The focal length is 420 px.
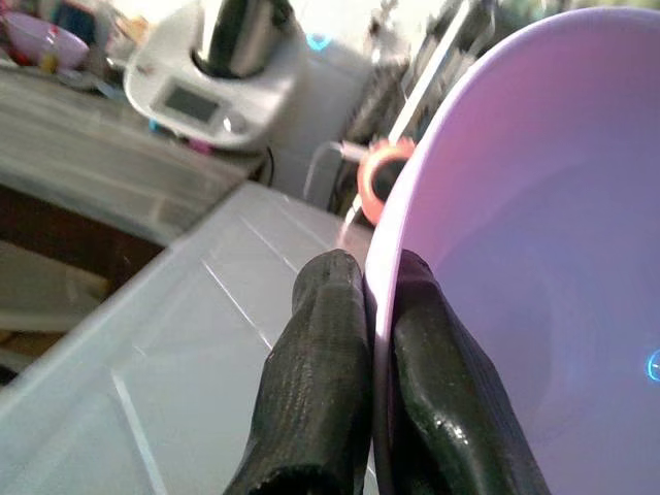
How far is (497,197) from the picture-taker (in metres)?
0.122

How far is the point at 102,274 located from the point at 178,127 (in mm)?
383

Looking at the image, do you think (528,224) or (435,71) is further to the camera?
(435,71)

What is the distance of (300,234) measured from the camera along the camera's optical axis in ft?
1.862

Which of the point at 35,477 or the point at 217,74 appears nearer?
the point at 35,477

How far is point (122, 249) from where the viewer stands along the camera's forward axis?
437mm

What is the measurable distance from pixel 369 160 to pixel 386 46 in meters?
0.468

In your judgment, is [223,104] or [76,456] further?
[223,104]

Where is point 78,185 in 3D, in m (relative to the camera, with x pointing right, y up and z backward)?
(-0.250, 0.056, -0.416)

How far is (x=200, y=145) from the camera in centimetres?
75.3

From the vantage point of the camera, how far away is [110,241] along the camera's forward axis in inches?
17.28

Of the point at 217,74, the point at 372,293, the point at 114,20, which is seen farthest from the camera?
the point at 114,20

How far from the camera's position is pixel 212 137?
0.754 metres

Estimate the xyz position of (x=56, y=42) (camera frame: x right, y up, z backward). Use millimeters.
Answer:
(-540, 394, -827)

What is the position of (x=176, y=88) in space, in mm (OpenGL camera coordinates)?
(-281, 284, -773)

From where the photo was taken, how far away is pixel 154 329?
10.17 inches

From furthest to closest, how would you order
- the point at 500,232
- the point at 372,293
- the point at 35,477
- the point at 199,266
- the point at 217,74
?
the point at 217,74 → the point at 199,266 → the point at 35,477 → the point at 500,232 → the point at 372,293

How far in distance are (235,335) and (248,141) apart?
54.9cm

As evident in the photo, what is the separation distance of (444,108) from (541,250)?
0.078m

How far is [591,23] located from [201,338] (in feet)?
0.834

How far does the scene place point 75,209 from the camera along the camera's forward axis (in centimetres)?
40.4

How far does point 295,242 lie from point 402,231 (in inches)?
18.14

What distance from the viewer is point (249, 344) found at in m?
0.284
